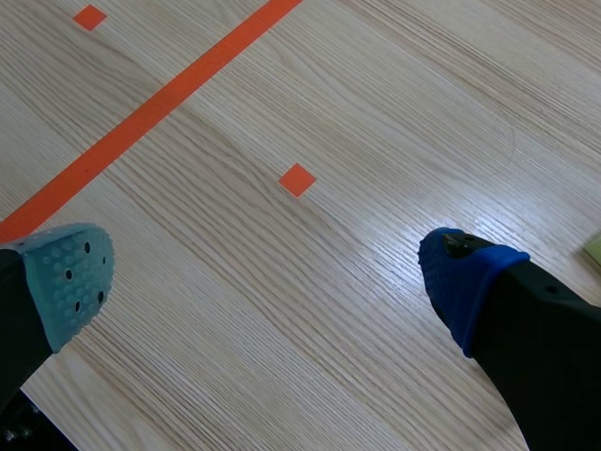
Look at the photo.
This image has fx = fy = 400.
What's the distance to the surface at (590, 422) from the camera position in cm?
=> approx. 6.5 centimetres
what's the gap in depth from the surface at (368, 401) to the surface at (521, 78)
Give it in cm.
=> approx. 9.5 centimetres
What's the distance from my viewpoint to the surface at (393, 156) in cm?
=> approx. 30.0 centimetres
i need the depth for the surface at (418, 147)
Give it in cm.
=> approx. 30.5 centimetres
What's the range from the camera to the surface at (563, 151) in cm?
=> approx. 31.1 centimetres
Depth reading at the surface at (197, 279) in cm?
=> approx. 25.9 centimetres
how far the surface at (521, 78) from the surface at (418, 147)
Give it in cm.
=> approx. 11.9 centimetres
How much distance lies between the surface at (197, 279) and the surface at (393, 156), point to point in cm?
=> approx. 16.6 centimetres
